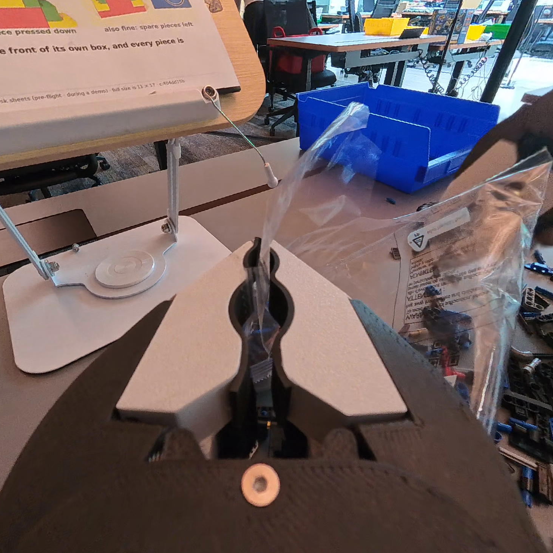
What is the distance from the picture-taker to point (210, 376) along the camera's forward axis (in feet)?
0.233

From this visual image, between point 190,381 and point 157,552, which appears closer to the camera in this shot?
point 157,552

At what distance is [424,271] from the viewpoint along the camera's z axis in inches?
6.81

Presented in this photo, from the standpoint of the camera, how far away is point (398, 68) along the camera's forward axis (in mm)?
2822

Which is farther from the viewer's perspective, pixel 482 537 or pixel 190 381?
pixel 190 381

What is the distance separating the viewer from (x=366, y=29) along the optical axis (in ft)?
8.599

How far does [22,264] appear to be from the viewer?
349 mm

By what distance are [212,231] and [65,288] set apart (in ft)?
0.594

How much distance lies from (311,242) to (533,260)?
264mm

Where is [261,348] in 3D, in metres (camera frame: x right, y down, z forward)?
(-0.009, 0.040, 0.169)

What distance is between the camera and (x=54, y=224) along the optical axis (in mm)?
408

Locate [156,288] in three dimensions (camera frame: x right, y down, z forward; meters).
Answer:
(-0.128, 0.013, 0.316)

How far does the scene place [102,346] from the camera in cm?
26.2

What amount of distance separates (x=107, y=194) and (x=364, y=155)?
1.361ft

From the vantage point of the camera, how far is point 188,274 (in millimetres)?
334

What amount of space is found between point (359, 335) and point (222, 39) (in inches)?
11.79

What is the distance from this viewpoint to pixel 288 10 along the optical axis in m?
2.605

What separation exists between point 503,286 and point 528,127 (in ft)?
0.486

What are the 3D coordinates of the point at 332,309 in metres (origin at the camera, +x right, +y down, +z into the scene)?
(0.017, 0.010, 0.092)

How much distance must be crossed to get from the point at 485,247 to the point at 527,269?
273 millimetres
